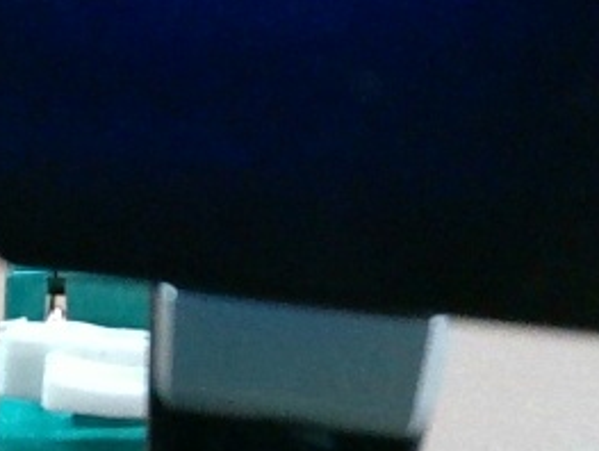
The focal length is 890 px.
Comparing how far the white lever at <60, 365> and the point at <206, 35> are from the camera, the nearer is the point at <206, 35>.
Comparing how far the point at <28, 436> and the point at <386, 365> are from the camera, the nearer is the point at <386, 365>.
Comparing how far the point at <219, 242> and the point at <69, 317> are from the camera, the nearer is the point at <219, 242>.
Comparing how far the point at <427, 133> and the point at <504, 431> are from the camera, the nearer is the point at <427, 133>.
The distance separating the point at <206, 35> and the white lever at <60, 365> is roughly 9 cm.
